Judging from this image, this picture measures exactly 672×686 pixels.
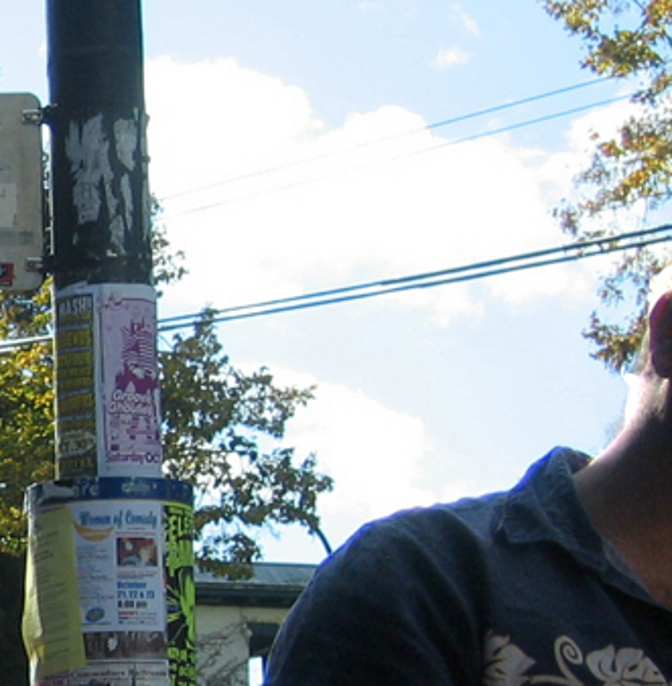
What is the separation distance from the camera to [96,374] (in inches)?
206

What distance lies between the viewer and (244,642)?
50192mm

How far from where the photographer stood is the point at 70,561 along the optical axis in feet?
17.1

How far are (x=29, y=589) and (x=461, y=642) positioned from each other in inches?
137

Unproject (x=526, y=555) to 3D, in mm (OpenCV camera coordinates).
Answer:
(193, 214, 2219)

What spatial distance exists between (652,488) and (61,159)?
3.16 metres

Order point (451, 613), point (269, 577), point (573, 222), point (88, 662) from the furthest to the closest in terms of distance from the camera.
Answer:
point (269, 577)
point (573, 222)
point (88, 662)
point (451, 613)

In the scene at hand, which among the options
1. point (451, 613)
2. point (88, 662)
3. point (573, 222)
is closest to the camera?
point (451, 613)

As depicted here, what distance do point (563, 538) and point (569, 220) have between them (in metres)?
17.4

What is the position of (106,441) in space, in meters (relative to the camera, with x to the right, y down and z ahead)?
(-0.55, 0.24, 5.26)

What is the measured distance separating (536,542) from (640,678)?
6.8 inches

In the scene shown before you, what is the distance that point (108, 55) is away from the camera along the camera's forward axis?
5211 mm

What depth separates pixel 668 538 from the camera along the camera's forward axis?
7.67 ft

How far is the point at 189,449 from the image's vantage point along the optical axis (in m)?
31.4

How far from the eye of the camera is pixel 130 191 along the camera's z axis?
5.28 meters

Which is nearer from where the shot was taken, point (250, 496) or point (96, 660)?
point (96, 660)

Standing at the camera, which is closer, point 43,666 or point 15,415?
point 43,666

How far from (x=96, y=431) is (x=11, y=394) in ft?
86.8

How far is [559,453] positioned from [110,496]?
2.90 meters

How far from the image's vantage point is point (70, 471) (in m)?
5.30

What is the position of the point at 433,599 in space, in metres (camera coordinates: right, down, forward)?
(0.09, 0.25, 2.11)

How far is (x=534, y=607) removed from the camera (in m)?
2.16
